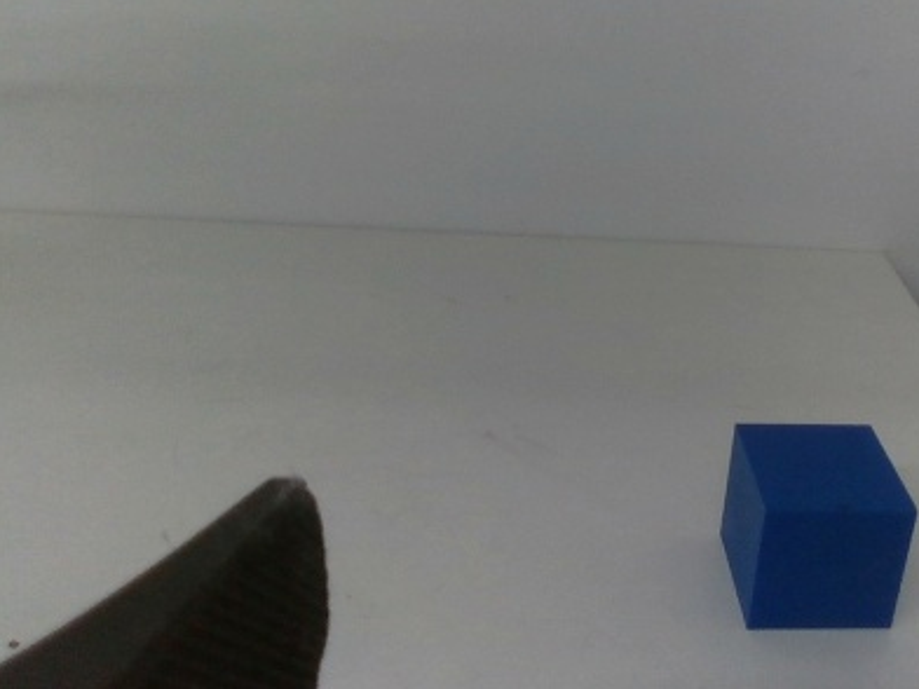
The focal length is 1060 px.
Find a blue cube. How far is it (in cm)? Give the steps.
Position in the image: (817, 523)
Edges: (818, 425), (818, 626)
Span in the image = 626 - 425 = 201 px
True span: about 6.7 cm
Distance = focal length * true span / span in the image = 1060 * 6.7 / 201 = 35.3 cm
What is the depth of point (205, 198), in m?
0.648
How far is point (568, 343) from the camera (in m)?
0.536
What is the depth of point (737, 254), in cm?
64.8
